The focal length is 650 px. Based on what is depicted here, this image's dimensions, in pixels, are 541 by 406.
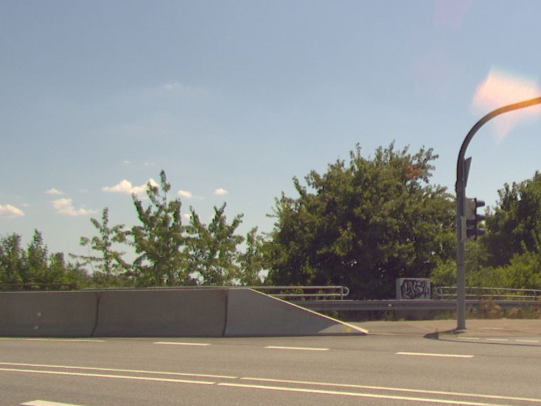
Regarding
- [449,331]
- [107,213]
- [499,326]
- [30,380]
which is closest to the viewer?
[30,380]

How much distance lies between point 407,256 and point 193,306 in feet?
28.6

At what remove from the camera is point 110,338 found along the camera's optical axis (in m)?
16.8

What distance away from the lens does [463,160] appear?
16800mm

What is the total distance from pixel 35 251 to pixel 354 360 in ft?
57.2

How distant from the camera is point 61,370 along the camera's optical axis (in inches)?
433

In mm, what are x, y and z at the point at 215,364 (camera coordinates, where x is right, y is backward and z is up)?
(-900, -10958, -2629)

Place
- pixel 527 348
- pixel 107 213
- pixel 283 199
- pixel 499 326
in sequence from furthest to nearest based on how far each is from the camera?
pixel 283 199 → pixel 107 213 → pixel 499 326 → pixel 527 348

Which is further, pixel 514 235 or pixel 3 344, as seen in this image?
pixel 514 235

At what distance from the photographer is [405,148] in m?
26.5

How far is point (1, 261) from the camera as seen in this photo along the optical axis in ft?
83.5

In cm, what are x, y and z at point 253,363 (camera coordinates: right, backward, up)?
(-27, -1090, -262)

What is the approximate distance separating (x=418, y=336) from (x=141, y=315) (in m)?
7.02

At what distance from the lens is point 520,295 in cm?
2414

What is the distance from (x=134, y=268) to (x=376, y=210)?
8.81m

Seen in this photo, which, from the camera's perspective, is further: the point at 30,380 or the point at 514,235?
the point at 514,235

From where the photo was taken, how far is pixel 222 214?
24267 millimetres

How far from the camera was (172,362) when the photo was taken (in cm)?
1155

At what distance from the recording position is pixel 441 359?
10.8 m

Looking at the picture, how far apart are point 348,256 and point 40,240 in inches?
456

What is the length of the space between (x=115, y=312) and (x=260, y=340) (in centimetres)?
430

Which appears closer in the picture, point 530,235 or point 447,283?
point 447,283

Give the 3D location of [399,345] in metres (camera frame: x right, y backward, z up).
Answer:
(2.67, -13.04, -2.86)
